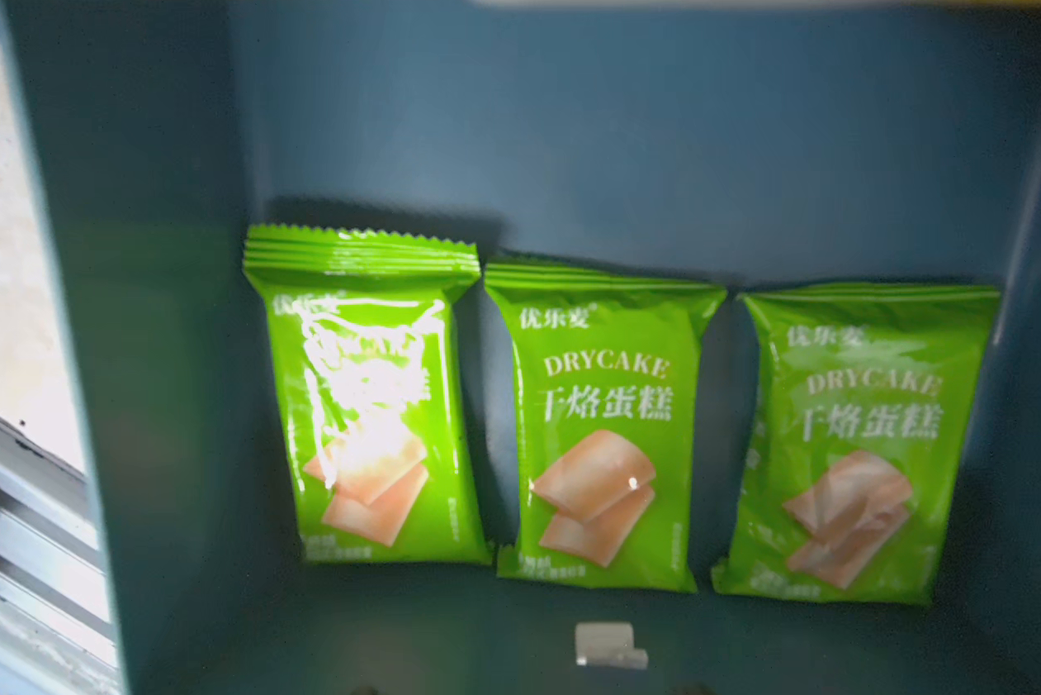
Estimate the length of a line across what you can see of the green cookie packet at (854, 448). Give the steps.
Actual span: about 10.2 cm
Endpoints: (838, 600), (872, 283)
Apparent span = sqrt((872 - 838)^2 + (600 - 283)^2) = 319 px
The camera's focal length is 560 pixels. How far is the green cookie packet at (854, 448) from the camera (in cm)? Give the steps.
Depth = focal length * actual span / apparent span = 560 * 10.2 / 319 = 17.9 cm
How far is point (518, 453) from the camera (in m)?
0.210
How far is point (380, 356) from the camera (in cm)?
18.0
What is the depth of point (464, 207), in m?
0.182
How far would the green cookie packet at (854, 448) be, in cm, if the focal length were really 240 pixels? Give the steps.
Depth = focal length * actual span / apparent span = 240 * 10.2 / 319 = 7.7 cm
